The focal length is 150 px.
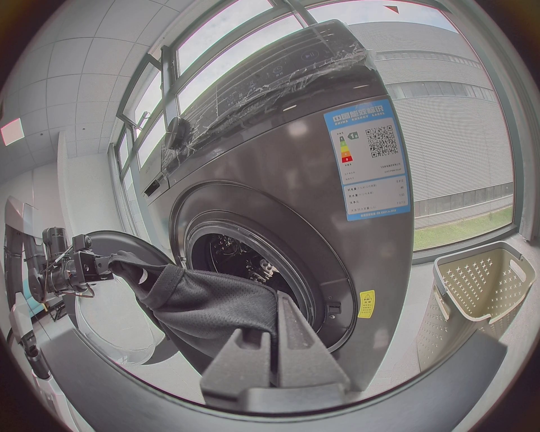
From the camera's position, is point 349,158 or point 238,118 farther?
point 238,118

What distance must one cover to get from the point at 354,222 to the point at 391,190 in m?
0.05

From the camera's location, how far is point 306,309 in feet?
0.67

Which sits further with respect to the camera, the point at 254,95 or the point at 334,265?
the point at 334,265

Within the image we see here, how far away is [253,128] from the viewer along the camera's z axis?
5.98 inches

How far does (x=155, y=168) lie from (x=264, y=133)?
0.29 metres

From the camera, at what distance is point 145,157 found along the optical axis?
5.511 ft

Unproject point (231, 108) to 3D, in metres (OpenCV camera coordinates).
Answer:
(-0.047, -0.129, 0.149)

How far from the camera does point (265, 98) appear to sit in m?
0.13

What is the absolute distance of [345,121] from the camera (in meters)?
0.11

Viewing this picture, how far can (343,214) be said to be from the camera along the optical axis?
0.14 m

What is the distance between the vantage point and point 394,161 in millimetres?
104

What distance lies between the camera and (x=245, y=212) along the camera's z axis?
0.676ft

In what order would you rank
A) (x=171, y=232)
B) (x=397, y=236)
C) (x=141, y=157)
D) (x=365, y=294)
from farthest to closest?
1. (x=141, y=157)
2. (x=171, y=232)
3. (x=365, y=294)
4. (x=397, y=236)

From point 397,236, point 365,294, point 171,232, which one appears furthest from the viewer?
point 171,232

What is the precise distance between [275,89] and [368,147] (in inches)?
4.25

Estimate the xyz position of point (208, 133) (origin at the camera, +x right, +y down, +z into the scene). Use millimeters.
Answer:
(-85, -113, 174)

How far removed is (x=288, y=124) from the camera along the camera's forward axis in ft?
0.45

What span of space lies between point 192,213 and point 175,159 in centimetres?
10.8

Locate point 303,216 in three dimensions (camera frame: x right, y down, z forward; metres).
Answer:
(0.037, 0.001, 0.162)

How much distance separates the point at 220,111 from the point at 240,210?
5.46 inches

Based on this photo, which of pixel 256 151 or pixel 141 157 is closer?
pixel 256 151

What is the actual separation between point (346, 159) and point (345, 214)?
0.179 feet
